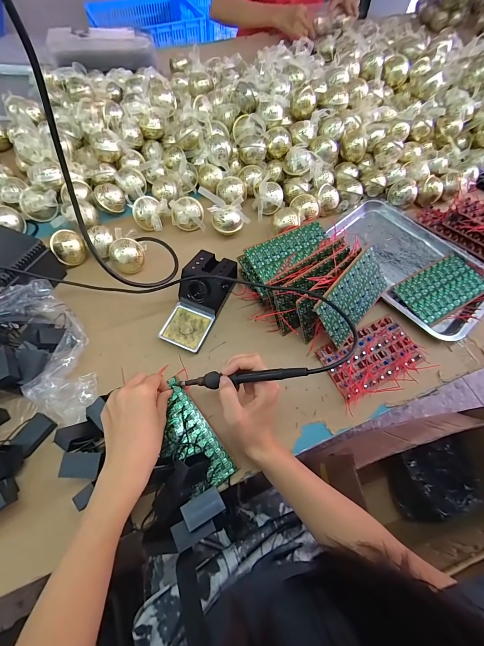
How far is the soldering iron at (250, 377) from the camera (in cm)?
37.1
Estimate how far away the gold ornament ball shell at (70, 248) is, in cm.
53.6
